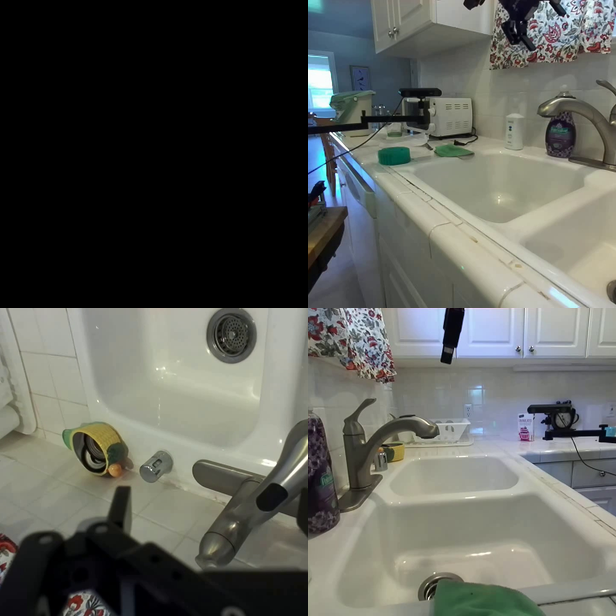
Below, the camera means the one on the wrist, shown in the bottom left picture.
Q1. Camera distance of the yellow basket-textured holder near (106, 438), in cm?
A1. Depth: 67.8 cm.

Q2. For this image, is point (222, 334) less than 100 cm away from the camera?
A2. yes

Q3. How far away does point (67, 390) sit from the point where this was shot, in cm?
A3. 74.2 cm or so.

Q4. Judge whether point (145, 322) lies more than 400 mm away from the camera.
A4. yes

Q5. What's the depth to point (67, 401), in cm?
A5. I'd say 76.3 cm.

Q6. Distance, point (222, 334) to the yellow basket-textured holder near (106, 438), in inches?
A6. Around 13.3 in, point to point.

